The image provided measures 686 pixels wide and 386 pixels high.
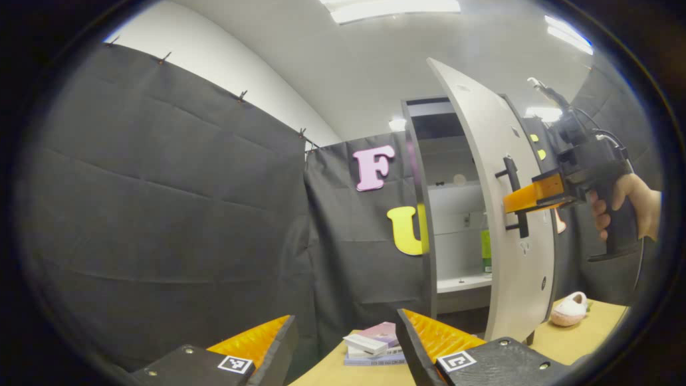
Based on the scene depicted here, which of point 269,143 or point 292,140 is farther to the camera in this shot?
point 292,140

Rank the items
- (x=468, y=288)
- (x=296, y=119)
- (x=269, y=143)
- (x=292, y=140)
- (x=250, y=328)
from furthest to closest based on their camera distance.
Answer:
1. (x=296, y=119)
2. (x=292, y=140)
3. (x=269, y=143)
4. (x=250, y=328)
5. (x=468, y=288)

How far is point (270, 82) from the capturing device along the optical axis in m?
1.755

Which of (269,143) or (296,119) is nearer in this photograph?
(269,143)

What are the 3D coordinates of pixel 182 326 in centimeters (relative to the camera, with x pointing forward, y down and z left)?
(40.4, 48.9, 52.8)

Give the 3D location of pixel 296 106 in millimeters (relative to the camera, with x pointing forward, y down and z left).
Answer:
(2126, -1085, 501)

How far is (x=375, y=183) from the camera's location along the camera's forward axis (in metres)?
1.262

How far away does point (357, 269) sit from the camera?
1.054 meters

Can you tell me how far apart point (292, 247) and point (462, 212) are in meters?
0.841

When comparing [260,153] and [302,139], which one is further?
[302,139]

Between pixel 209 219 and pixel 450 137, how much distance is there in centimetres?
105.7

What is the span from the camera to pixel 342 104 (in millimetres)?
2545

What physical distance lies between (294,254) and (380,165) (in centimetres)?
78.1

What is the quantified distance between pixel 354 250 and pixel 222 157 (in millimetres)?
850

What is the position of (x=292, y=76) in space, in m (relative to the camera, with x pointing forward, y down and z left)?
(1.991, -1.490, 0.547)

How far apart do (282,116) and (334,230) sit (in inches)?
52.25

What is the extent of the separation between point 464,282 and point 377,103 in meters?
2.594

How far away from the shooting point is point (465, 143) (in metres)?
0.788

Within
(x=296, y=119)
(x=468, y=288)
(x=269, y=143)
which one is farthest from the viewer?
(x=296, y=119)

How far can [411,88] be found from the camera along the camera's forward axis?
2.177m

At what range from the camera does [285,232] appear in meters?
1.066

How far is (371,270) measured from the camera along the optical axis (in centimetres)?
102.8

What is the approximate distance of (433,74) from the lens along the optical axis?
6.298 ft
